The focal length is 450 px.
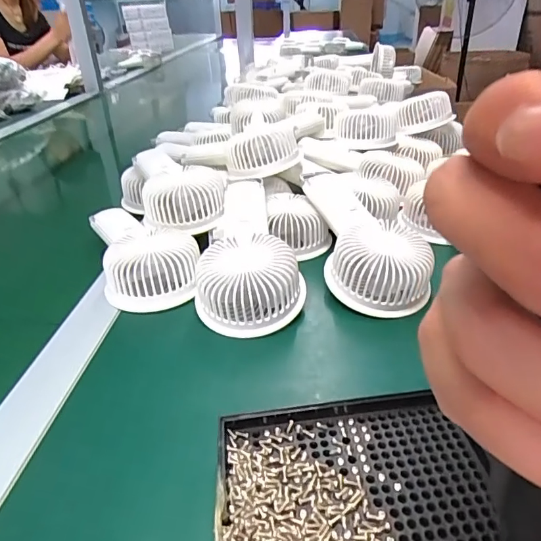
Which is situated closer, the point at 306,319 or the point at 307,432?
the point at 307,432

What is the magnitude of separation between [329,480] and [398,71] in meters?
1.182

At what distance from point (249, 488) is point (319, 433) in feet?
0.164

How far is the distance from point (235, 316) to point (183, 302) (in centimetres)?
6.3

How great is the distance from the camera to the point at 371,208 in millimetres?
465

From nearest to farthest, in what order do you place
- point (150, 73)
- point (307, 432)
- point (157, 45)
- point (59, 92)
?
point (307, 432) → point (59, 92) → point (150, 73) → point (157, 45)

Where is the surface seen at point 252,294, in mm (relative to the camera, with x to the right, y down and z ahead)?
(-14, 18, 342)

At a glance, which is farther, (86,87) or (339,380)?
(86,87)

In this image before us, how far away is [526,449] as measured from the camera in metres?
0.101

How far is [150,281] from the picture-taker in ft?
1.225

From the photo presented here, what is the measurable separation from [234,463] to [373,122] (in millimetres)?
467

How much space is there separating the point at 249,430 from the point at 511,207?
208 mm

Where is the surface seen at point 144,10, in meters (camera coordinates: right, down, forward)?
(-0.514, -1.065, 1.835)

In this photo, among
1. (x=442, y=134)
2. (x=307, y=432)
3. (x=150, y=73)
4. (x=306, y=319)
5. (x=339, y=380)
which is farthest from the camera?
(x=150, y=73)

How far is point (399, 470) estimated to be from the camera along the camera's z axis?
0.228 metres

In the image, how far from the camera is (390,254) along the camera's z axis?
1.162 feet

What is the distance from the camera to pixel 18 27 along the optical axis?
1.710 metres

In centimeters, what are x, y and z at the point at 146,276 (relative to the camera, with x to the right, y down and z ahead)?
(-10.2, 0.5, 37.1)

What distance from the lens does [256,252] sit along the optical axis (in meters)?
0.355

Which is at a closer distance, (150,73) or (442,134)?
(442,134)

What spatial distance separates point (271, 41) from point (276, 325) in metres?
2.492

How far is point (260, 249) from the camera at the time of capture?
35.8cm

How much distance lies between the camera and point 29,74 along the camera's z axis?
107.6 cm
